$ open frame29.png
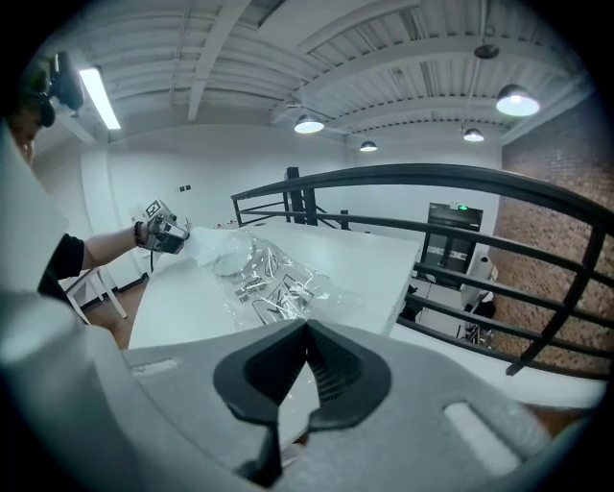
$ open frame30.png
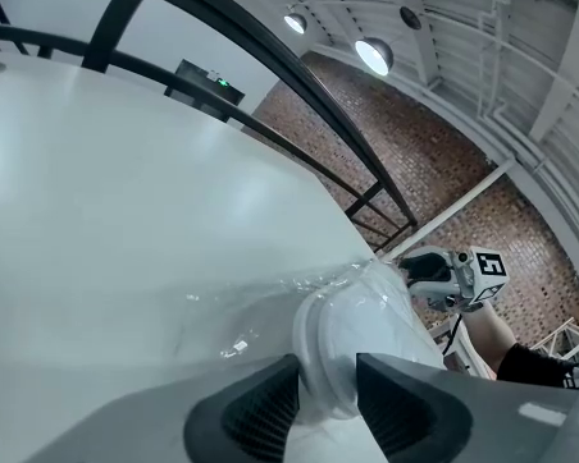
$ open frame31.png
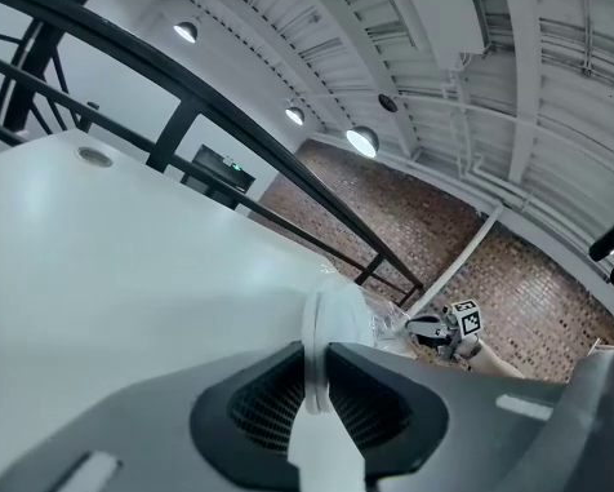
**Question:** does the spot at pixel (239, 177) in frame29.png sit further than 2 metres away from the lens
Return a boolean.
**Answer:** True

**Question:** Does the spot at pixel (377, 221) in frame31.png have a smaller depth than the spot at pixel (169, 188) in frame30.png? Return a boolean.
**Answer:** False

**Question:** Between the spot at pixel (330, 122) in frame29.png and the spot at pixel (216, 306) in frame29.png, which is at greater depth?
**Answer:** spot at pixel (330, 122) in frame29.png

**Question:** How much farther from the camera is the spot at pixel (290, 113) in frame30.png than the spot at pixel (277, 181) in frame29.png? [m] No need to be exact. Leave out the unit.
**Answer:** 1.0

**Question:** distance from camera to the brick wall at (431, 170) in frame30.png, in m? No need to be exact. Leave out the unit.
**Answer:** 2.5

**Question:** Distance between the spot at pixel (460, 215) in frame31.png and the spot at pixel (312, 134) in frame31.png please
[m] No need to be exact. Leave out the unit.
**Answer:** 5.0

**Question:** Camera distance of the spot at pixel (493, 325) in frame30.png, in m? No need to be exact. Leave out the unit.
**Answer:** 0.3

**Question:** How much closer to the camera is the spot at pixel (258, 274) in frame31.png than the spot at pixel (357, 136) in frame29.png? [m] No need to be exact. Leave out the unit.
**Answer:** 4.6

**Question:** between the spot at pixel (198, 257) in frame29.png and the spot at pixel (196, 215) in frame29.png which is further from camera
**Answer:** spot at pixel (196, 215) in frame29.png

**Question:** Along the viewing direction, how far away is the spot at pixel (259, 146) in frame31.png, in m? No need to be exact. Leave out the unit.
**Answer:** 0.6

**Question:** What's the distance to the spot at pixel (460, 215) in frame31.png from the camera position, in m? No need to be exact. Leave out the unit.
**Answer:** 2.6

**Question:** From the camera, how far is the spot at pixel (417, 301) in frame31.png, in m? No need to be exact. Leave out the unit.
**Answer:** 2.6

